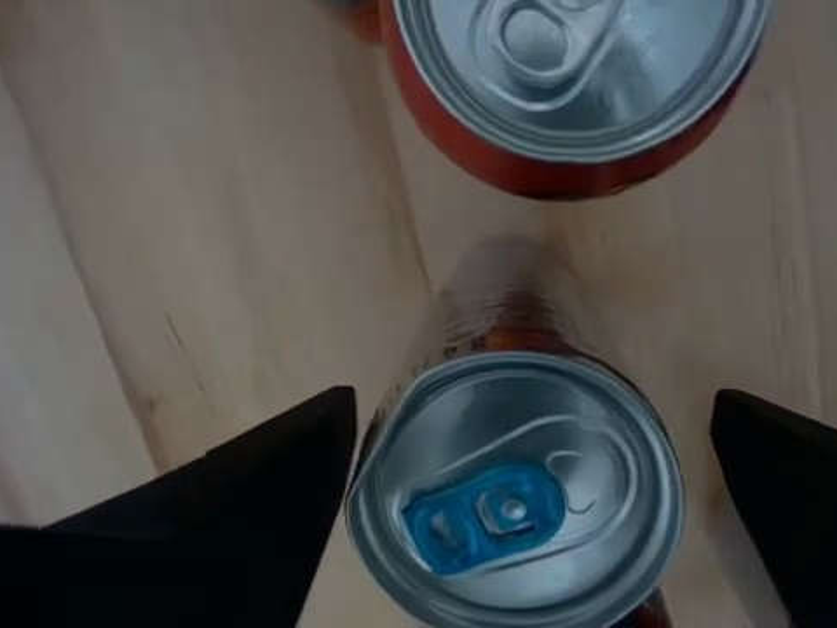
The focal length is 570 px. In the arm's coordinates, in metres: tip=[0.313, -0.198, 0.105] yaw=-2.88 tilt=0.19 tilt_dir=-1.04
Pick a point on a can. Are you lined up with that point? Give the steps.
Can: pixel (513, 508)
Going straight down, the gripper lands at: (540, 418)
Offset right in the image ~ -0.005 m
Offset up in the image ~ -0.006 m
Image right, in the arm's axes = (cos(yaw), sin(yaw)) = (cos(-2.88), sin(-2.88)) = (-0.966, -0.259)
Image up, in the arm's axes = (-sin(yaw), cos(yaw)) = (0.259, -0.966)
Move = offset right * image right + offset up * image up = -0.005 * (-0.966, -0.259) + (-0.006) * (0.259, -0.966) = (0.003, 0.007) m
Goal = tip + move = (0.313, -0.198) + (0.003, 0.007) = (0.316, -0.191) m
Length of the move = sqrt(0.003**2 + 0.007**2) = 0.008 m
Lined up (within 0.02 m)? 0.008 < 0.02, so yes
